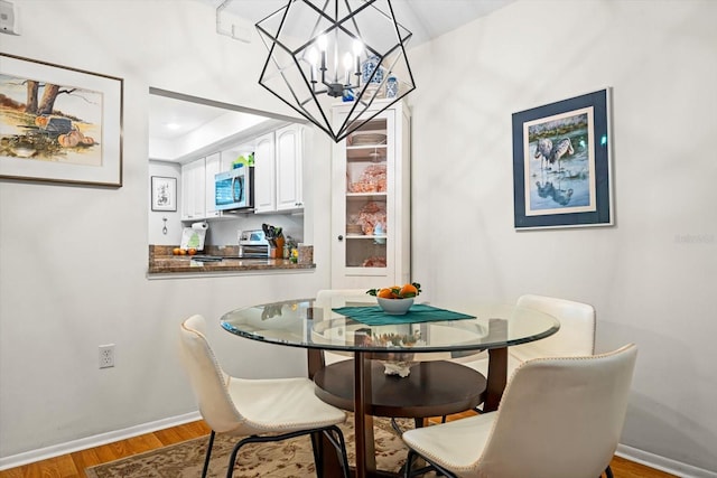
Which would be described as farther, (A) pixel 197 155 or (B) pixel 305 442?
(A) pixel 197 155

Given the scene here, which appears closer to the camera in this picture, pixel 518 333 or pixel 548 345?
pixel 518 333

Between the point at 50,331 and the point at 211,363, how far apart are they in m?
1.37

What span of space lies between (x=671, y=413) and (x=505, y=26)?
7.61ft

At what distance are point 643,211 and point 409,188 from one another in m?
1.59

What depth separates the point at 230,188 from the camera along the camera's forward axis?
16.2 ft

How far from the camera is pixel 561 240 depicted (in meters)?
2.59

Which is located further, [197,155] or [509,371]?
[197,155]

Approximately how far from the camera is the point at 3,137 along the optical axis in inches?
85.3

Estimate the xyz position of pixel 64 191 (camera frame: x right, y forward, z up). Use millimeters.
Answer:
(-1485, 2334, 238)

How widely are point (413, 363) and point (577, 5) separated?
2.11 m

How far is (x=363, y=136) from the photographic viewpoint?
3.38 metres

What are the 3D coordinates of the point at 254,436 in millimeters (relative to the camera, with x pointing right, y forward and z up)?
(-368, 1643, -701)

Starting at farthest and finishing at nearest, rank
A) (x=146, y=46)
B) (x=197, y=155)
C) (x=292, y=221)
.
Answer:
(x=197, y=155)
(x=292, y=221)
(x=146, y=46)

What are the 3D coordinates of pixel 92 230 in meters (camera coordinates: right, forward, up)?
(-1.39, 2.41, 0.05)

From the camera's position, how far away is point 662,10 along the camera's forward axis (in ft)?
7.15

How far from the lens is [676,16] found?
7.01 ft

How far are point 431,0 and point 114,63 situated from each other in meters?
1.88

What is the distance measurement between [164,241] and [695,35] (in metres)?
5.91

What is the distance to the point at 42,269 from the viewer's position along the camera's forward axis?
2.27m

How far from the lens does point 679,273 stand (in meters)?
2.13

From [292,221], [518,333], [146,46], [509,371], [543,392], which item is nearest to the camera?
[543,392]

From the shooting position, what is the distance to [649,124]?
2227mm
